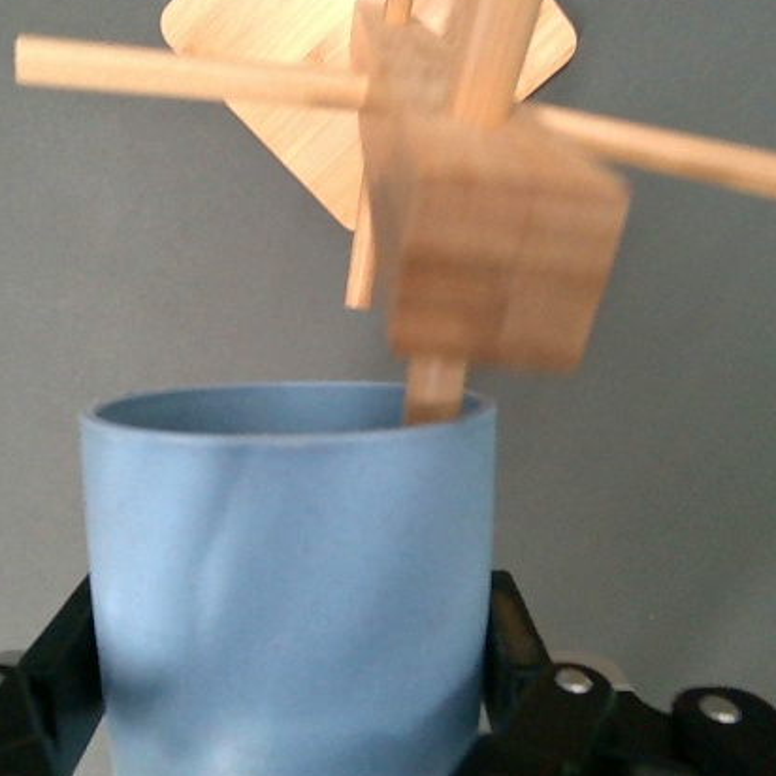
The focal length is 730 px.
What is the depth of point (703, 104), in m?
0.40
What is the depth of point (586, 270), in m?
0.09
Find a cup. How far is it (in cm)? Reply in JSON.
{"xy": [292, 541], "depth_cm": 9.9}
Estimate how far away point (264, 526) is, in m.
0.10
